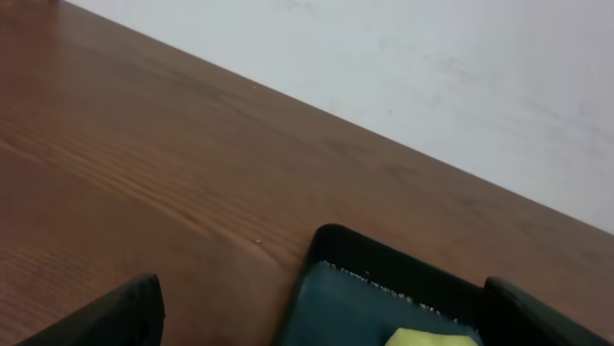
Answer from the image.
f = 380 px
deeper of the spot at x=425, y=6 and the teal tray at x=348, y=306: the spot at x=425, y=6
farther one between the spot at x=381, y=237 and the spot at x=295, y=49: the spot at x=295, y=49
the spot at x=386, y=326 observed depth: 303 mm
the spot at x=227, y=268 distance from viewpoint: 302 mm
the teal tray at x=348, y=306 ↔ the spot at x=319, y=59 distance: 380 mm
